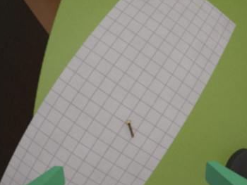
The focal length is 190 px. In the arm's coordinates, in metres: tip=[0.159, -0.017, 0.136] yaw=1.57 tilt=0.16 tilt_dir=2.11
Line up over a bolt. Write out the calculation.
Bolt: pixel (130, 127)
Where the gripper would land: (118, 137)
Gap right in the picture ≈ 0.018 m
Gap up in the picture ≈ 0.016 m
Picture right, in the arm's axes = (cos(yaw), sin(yaw)) = (cos(1.57), sin(1.57)) = (0.001, 1.000)
Picture up, in the arm's axes = (-sin(yaw), cos(yaw)) = (-1.000, 0.001)
Move = gap right * picture right + gap up * picture up = 0.018 * (0.001, 1.000) + 0.016 * (-1.000, 0.001) = (-0.016, 0.018) m
Target = tip + move = (0.159, -0.017) + (-0.016, 0.018) = (0.143, 0.001) m
Length of the move = sqrt((-0.016)^2 + 0.018^2) = 0.024 m
Lined up before the move (within 0.02 m)? 0.024 >= 0.02, so no
